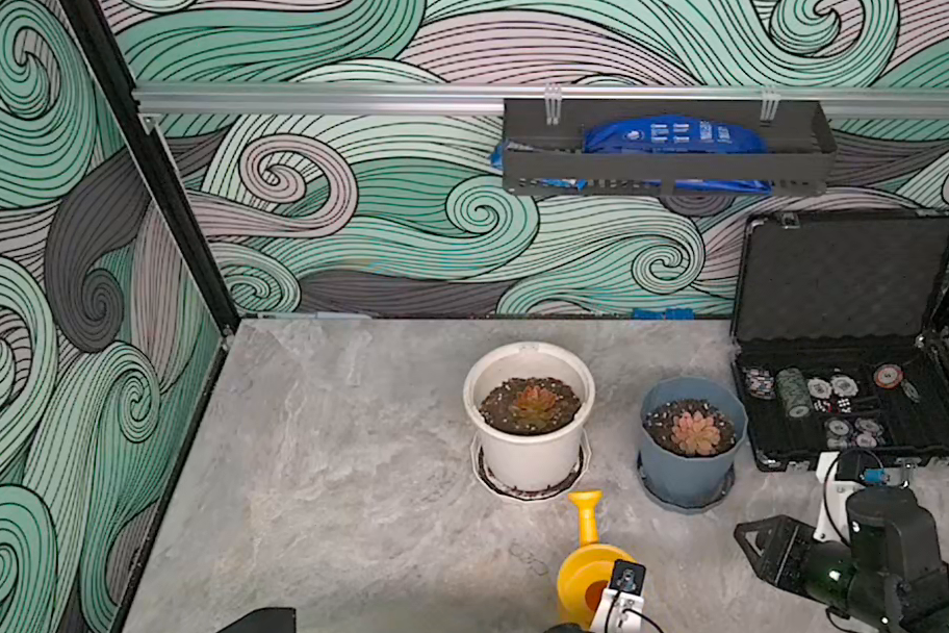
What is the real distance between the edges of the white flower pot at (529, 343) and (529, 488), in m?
0.195
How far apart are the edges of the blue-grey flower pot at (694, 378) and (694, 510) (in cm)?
17.5
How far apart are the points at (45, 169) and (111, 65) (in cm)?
16.7
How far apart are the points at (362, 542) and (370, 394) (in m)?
0.252
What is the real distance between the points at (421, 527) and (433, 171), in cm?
49.4
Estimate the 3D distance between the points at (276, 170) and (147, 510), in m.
0.506
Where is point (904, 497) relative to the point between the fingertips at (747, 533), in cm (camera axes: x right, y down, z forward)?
8.7, -6.7, -18.0
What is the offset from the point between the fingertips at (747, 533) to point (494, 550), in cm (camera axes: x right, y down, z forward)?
-28.6, 5.2, 15.2
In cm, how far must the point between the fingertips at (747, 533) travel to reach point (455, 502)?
39.8
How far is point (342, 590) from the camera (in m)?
0.934
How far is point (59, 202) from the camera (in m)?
0.860
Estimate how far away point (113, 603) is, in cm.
95.9
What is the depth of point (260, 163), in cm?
105.7
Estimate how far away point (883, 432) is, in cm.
107.4
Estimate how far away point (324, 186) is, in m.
1.093
